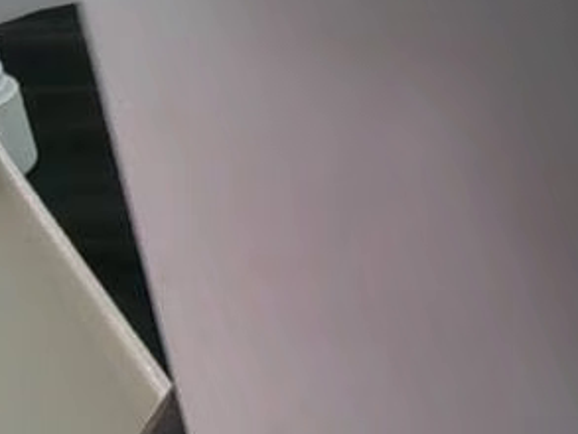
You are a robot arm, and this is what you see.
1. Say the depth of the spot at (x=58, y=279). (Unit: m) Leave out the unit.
0.258
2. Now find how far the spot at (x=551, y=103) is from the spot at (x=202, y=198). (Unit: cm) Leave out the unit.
2.2
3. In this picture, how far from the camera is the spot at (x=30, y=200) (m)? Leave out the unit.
0.284
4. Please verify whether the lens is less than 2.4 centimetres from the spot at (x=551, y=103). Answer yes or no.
No.
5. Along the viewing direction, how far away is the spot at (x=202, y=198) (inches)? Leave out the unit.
2.0
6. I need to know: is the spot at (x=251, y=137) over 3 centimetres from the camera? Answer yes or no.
Yes.
